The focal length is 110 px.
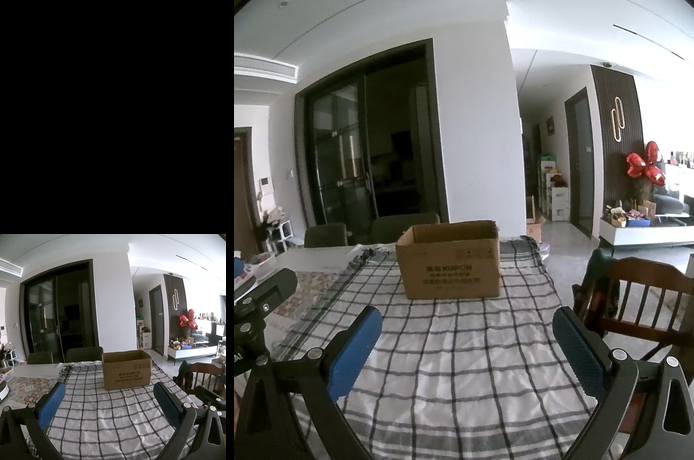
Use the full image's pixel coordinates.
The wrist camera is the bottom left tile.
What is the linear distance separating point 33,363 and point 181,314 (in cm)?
320.1

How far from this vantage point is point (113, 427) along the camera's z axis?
0.914ft

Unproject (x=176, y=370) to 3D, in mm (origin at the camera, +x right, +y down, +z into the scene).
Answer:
(1405, 494, 2013)

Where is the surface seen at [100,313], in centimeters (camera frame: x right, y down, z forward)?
(-19.0, -50.9, 155.4)

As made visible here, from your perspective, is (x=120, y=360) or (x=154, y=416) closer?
(x=154, y=416)

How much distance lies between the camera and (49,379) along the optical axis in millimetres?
614

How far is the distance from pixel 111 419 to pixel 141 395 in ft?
0.61

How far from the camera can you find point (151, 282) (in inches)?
110.97

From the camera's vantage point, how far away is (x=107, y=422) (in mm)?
303

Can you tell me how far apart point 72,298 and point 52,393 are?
6.246 feet

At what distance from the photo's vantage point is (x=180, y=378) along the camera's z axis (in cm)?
56.0

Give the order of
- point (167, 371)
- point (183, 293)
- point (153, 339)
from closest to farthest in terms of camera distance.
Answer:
1. point (167, 371)
2. point (183, 293)
3. point (153, 339)

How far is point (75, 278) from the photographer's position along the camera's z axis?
154.3 cm

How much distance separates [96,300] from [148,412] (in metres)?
1.55

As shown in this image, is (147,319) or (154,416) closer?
(154,416)

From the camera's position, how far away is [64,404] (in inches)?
15.40

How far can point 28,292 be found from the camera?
142.5 centimetres
